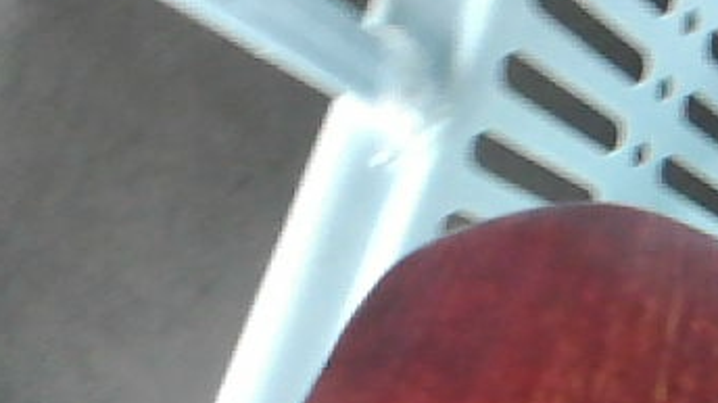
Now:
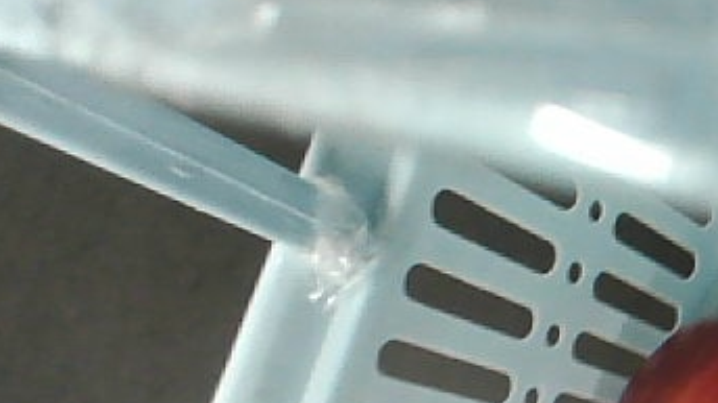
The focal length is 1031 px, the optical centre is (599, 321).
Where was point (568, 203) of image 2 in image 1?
[641, 81]
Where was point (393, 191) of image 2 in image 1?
[461, 52]
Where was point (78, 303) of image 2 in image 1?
[125, 200]
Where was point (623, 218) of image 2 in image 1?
[695, 103]
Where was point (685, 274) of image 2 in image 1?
out of view
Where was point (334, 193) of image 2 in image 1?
[405, 45]
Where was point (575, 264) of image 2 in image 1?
[644, 148]
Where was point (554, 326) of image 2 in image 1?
hidden
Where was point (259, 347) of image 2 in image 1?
[321, 210]
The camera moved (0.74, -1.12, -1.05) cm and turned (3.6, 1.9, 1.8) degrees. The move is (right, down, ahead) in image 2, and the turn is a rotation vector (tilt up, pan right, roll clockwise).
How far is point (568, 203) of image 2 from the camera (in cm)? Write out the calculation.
Match in image 1: (641, 81)
Lens distortion: small
Without the rotation = (641, 81) rotated by (-3.6, -1.9, -1.8) degrees = (600, 148)
Parallax in y = 148 − 203 = -55 px
Pixels from centre = 148 − 321 = -173 px
Depth = (focal length × move down − pixels from centre × move ahead) ÷ parallax = (1031 × (-1.12) − (-173) × (-1.05)) ÷ (-55) = (-1154.72 − 181.65) ÷ (-55) = -1336.37 ÷ (-55) = 24.3 cm
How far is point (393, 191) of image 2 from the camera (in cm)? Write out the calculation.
Match in image 1: (461, 52)
Lens distortion: small
Without the rotation = (461, 52) rotated by (-3.6, -1.9, -1.8) degrees = (421, 124)
Parallax in y = 124 − 191 = -67 px
Pixels from centre = 124 − 321 = -197 px
Depth = (focal length × move down − pixels from centre × move ahead) ÷ parallax = (1031 × (-1.12) − (-197) × (-1.05)) ÷ (-67) = (-1154.72 − 206.85) ÷ (-67) = -1361.57 ÷ (-67) = 20.3 cm
